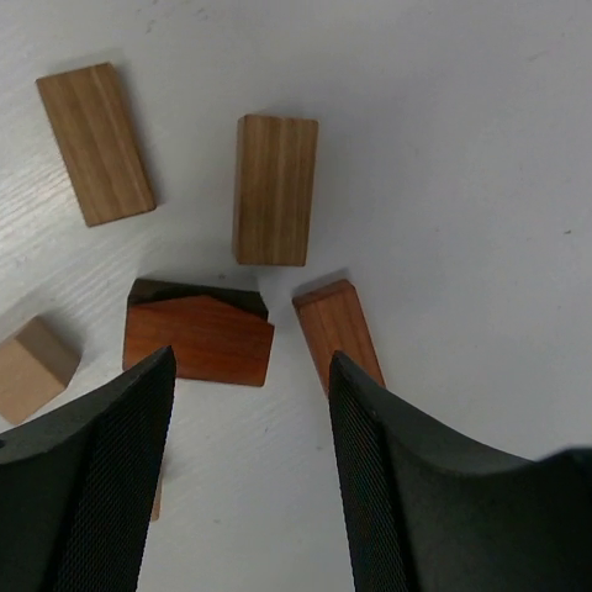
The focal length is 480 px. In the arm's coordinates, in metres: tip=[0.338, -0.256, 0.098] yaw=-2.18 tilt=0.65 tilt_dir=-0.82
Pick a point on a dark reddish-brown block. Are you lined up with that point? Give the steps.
Dark reddish-brown block: pixel (199, 339)
Where the gripper would land, going straight down: (235, 307)
Offset right in the picture ≈ -0.015 m
Offset up in the picture ≈ -0.012 m
Picture right, in the arm's axes = (cos(yaw), sin(yaw)) = (cos(-2.18), sin(-2.18)) = (-0.572, -0.820)
Picture up, in the arm's axes = (-sin(yaw), cos(yaw)) = (0.820, -0.572)
Move = offset right * picture right + offset up * picture up = -0.015 * (-0.572, -0.820) + (-0.012) * (0.820, -0.572) = (-0.001, 0.019) m
New position = tip + move = (0.338, -0.256) + (-0.001, 0.019) = (0.337, -0.237) m
Length of the move = sqrt((-0.001)^2 + 0.019^2) = 0.019 m
Lined up (within 0.02 m)? 0.019 < 0.02, so yes
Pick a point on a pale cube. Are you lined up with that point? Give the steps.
Pale cube: pixel (25, 368)
Where the gripper would land, going straight down: (235, 307)
Offset right in the picture ≈ -0.088 m
Offset up in the picture ≈ -0.024 m
Picture right, in the arm's axes = (cos(yaw), sin(yaw)) = (cos(-2.18), sin(-2.18)) = (-0.572, -0.820)
Picture up, in the arm's axes = (-sin(yaw), cos(yaw)) = (0.820, -0.572)
Move = offset right * picture right + offset up * picture up = -0.088 * (-0.572, -0.820) + (-0.024) * (0.820, -0.572) = (0.031, 0.086) m
New position = tip + move = (0.338, -0.256) + (0.031, 0.086) = (0.369, -0.170) m
Length of the move = sqrt(0.031^2 + 0.086^2) = 0.091 m
Lined up (within 0.02 m)? 0.091 >= 0.02, so no
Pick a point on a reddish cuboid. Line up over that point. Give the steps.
Reddish cuboid: pixel (338, 331)
Where the gripper would land, going straight down: (235, 307)
Offset right in the picture ≈ 0.051 m
Offset up in the picture ≈ -0.018 m
Picture right, in the arm's axes = (cos(yaw), sin(yaw)) = (cos(-2.18), sin(-2.18)) = (-0.572, -0.820)
Picture up, in the arm's axes = (-sin(yaw), cos(yaw)) = (0.820, -0.572)
Move = offset right * picture right + offset up * picture up = 0.051 * (-0.572, -0.820) + (-0.018) * (0.820, -0.572) = (-0.044, -0.032) m
New position = tip + move = (0.338, -0.256) + (-0.044, -0.032) = (0.294, -0.288) m
Length of the move = sqrt((-0.044)^2 + (-0.032)^2) = 0.054 m
Lined up already (within 0.02 m)? 0.054 >= 0.02, so no
